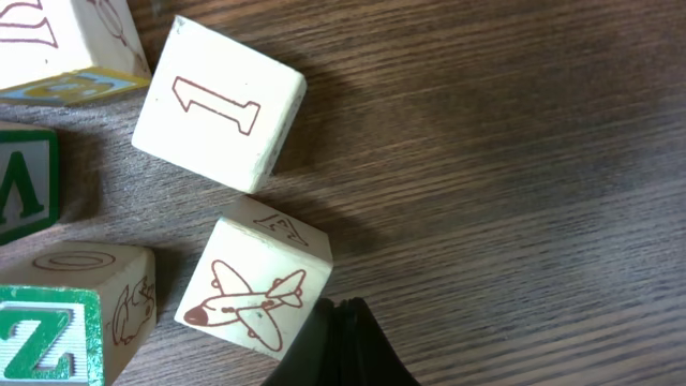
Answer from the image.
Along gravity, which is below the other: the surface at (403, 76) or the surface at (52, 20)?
surface at (403, 76)
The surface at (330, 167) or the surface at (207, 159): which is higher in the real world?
surface at (207, 159)
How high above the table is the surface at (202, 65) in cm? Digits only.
3.0
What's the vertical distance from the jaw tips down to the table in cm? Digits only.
2.4
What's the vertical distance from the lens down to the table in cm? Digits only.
11.0
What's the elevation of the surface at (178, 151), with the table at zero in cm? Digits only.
3.0
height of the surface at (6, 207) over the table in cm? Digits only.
1.8
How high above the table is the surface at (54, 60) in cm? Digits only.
3.1
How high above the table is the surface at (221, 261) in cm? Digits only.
2.8
